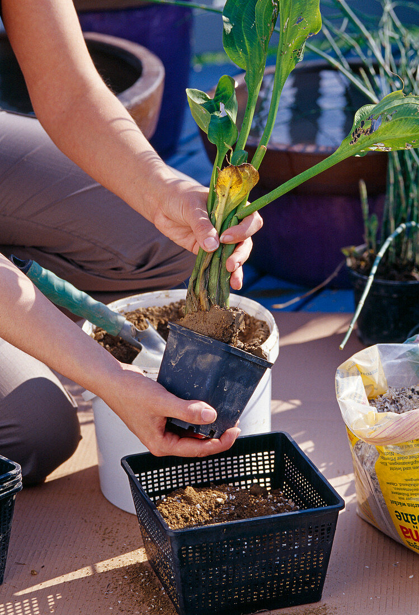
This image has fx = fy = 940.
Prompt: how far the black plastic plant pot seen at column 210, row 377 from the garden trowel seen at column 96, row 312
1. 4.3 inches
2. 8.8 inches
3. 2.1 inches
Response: 2. 8.8 inches

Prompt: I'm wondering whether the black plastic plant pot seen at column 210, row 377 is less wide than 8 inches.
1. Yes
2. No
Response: 1. Yes

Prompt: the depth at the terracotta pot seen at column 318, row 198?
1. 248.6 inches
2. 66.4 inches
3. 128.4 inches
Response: 2. 66.4 inches

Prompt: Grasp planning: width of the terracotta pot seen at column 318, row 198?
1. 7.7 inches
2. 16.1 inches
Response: 2. 16.1 inches

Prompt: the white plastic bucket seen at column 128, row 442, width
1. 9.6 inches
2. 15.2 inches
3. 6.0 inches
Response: 1. 9.6 inches

